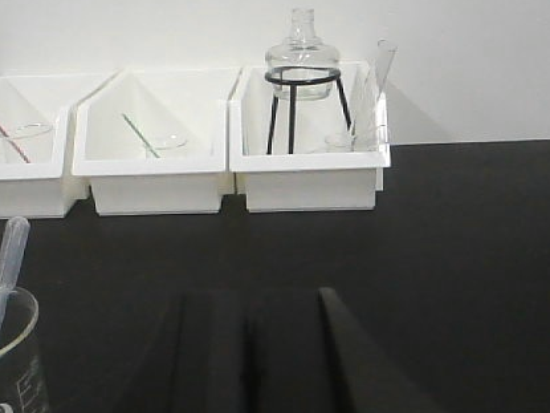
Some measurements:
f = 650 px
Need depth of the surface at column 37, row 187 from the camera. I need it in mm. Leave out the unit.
650

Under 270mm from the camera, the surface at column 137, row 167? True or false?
false

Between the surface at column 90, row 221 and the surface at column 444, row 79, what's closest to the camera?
surface at column 90, row 221

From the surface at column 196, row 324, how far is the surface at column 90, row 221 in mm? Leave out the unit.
586

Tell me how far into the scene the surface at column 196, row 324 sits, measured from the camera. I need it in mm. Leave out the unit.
100

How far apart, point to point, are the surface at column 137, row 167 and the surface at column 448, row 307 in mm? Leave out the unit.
314

